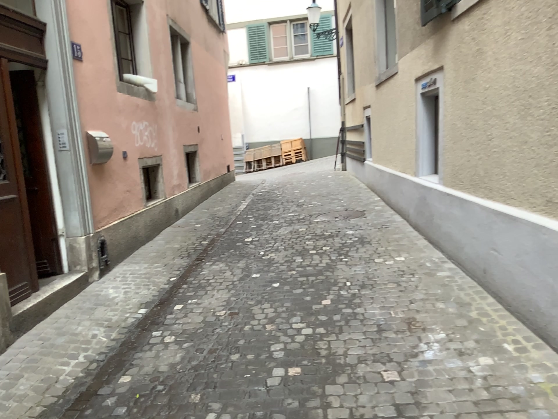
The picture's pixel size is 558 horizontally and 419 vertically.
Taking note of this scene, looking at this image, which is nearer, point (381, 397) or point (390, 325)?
point (381, 397)

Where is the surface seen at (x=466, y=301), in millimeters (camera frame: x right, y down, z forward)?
(1467, 697, 3523)

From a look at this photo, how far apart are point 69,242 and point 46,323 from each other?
104 centimetres

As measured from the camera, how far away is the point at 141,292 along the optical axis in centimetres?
439

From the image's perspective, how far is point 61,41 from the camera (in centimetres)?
425

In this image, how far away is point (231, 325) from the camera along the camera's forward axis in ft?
11.5

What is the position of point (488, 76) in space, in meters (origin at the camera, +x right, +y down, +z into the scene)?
(1.60, -0.99, 3.45)

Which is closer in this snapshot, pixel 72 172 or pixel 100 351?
pixel 100 351

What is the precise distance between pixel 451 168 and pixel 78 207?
3587 mm

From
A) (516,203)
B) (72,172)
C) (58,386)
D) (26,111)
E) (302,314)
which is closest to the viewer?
(58,386)

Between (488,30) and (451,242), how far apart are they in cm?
189

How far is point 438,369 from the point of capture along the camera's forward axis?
2.66 meters

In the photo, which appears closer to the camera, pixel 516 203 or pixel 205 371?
pixel 205 371

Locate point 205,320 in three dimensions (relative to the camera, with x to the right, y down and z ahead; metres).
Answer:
(-0.55, 0.87, 3.64)

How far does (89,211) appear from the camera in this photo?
452 cm

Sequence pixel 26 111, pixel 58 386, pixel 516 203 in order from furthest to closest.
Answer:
1. pixel 26 111
2. pixel 516 203
3. pixel 58 386

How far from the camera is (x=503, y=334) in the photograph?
301cm

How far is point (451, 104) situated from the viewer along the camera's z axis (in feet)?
14.0

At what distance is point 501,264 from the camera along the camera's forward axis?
10.9 feet

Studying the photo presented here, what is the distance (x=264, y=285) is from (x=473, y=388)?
2203 mm

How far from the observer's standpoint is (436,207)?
4738 mm

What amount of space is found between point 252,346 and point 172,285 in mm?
1681

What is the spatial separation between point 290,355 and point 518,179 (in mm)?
1877
